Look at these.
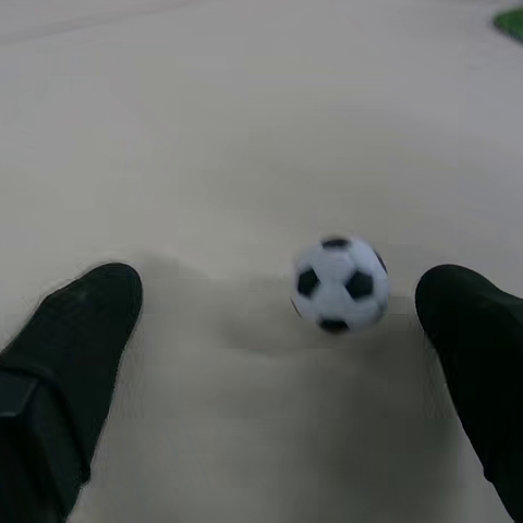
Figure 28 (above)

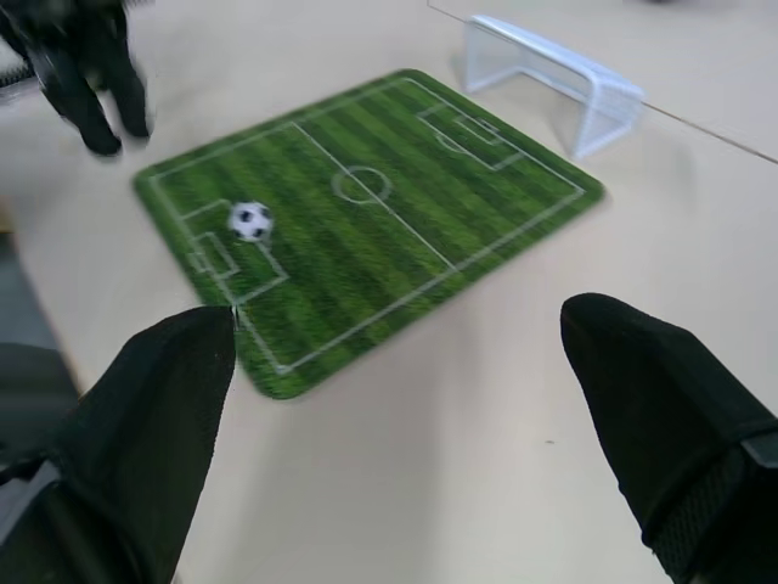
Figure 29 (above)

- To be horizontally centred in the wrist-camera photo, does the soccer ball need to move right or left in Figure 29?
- Right
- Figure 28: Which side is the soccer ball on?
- Right
